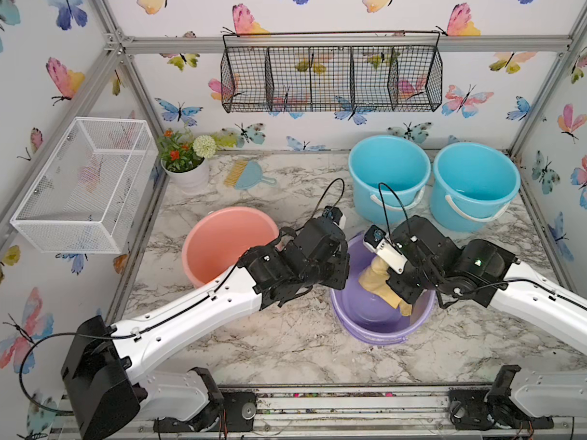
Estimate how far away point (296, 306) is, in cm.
89.9
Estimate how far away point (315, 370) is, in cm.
81.0
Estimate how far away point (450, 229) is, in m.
1.041
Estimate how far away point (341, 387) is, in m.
0.795
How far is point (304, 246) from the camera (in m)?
0.566
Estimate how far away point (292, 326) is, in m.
0.870
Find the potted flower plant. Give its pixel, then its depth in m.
(185, 160), 1.021 m
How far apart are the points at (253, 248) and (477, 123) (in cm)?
90.7
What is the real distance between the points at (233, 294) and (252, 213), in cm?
38.3
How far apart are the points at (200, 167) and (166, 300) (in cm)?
37.0
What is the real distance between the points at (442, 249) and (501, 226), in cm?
59.8
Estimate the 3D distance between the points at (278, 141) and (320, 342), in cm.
67.4
